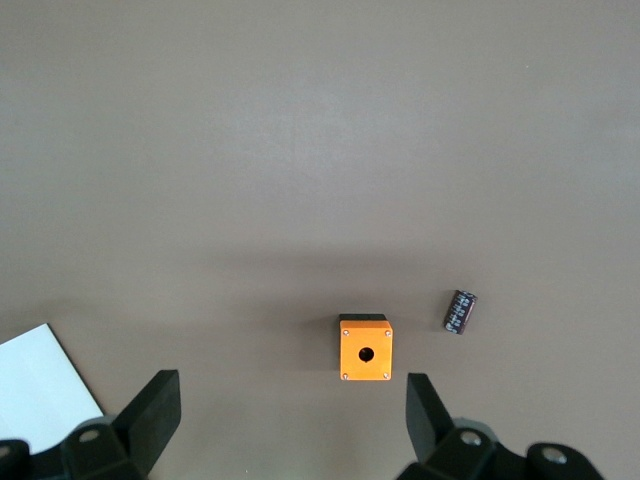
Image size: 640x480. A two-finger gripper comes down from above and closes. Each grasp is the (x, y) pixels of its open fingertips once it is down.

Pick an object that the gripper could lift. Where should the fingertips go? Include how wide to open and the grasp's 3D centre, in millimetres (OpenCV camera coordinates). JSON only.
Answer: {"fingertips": [[333, 345], [394, 344]], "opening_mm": 90, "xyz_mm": [62, 154, 575]}

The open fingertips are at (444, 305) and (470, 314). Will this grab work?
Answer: Yes

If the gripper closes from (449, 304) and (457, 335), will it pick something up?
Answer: No

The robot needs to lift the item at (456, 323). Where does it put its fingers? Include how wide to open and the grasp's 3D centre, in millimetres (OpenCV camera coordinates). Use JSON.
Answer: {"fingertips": [[451, 336], [468, 284]], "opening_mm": 85, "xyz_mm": [212, 106, 594]}

